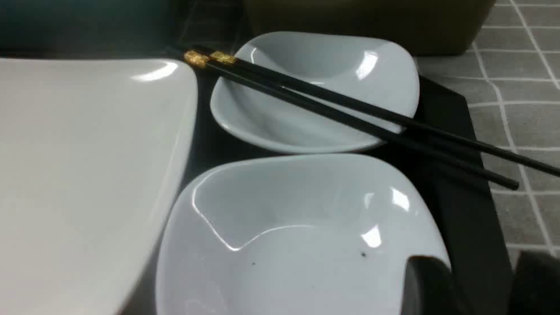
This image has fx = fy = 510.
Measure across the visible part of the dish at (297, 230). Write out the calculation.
Real span ≈ 13.3 cm
Edges: (158, 253), (446, 253)
Span in the image = 446 − 158 = 288 px
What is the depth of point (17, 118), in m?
0.358
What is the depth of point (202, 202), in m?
0.262
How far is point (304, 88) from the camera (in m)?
0.334
